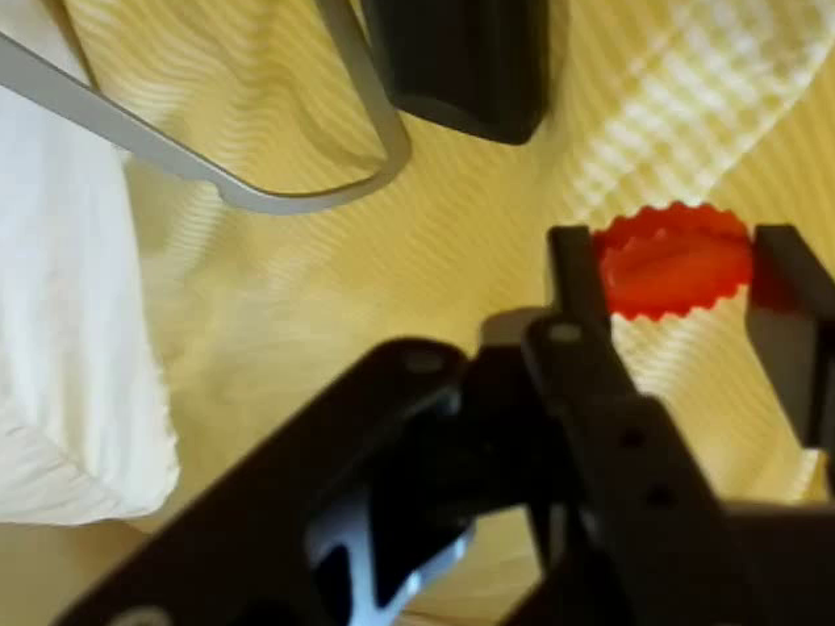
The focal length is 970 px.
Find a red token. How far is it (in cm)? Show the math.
Position in the image: (672, 250)
Endpoints: (666, 208), (684, 313)
Size in pixels = √((684 - 666)² + (313 - 208)²) = 107 px
Actual size ≈ 1.9 cm
Depth = focal length · actual size / size in pixels = 970 · 1.9 / 107 = 17.2 cm
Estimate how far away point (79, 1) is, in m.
0.313
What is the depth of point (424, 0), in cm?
26.1
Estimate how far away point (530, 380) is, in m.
0.120
